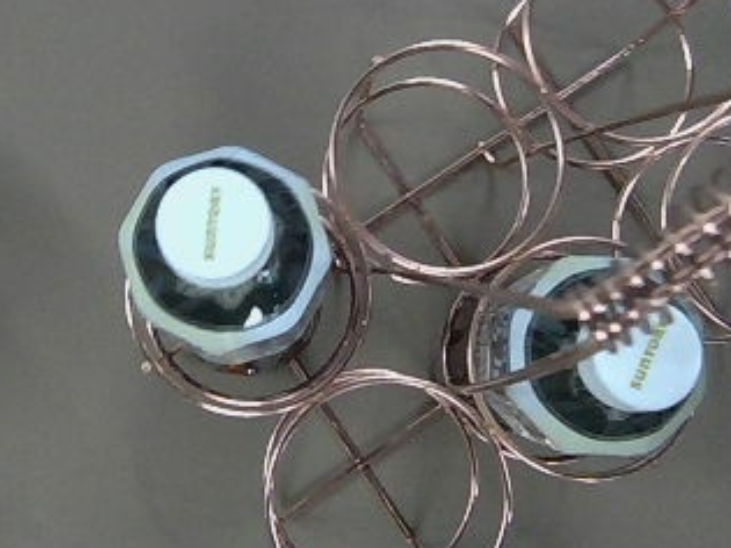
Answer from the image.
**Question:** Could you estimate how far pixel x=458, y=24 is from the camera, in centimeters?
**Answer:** It's 51.2 centimeters away.

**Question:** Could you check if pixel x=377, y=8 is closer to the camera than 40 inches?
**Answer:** yes

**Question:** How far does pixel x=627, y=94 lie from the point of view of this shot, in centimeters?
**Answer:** Roughly 51.1 centimeters.

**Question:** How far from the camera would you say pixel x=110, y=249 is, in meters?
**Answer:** The camera is 0.498 meters from pixel x=110, y=249.

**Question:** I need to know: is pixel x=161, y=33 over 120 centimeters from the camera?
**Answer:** no

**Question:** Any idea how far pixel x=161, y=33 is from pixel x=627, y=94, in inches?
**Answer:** Around 8.8 inches, point to point.

